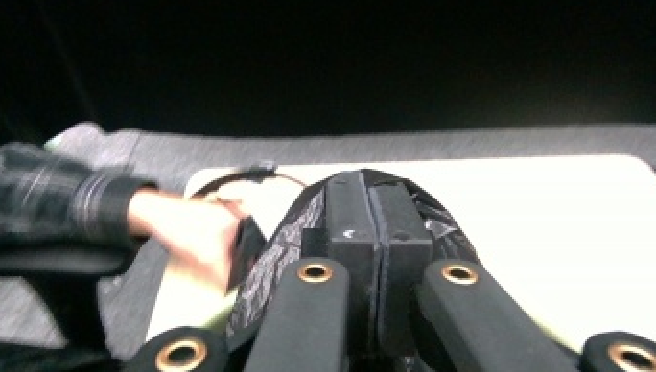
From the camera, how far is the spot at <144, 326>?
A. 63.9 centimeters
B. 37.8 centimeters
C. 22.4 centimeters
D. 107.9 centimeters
D
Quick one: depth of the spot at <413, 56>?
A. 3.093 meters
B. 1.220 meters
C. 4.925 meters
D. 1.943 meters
B
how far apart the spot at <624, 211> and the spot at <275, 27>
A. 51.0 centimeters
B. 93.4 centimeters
B
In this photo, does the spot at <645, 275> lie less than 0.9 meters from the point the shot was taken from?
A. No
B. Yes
B
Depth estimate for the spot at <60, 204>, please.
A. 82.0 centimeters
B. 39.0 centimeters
B
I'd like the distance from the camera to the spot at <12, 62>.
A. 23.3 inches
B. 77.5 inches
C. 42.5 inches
C
